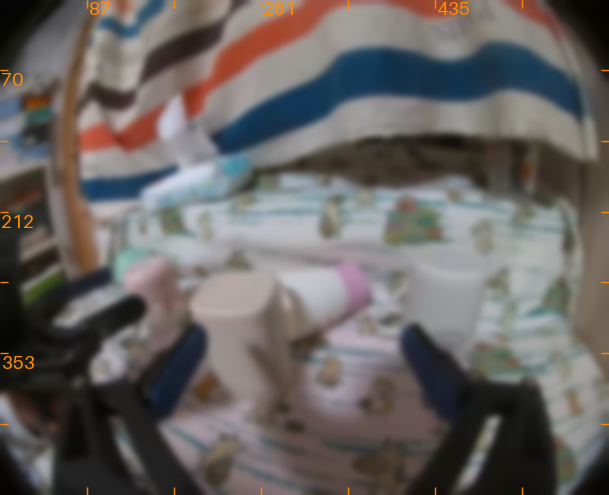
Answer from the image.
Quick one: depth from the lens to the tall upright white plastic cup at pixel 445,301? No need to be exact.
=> 15 cm.
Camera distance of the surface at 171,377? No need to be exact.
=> 7 cm.
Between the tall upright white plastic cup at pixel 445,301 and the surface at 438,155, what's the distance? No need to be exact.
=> 33 cm.
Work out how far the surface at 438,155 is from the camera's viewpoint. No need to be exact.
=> 35 cm.
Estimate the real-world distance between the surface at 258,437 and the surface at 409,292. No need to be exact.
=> 18 cm.
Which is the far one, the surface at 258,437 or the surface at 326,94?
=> The surface at 326,94.
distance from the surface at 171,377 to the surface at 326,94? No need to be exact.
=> 33 cm.
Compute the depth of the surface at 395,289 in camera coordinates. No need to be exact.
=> 31 cm.
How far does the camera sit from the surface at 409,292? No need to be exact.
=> 18 cm.
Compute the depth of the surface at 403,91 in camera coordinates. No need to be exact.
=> 19 cm.
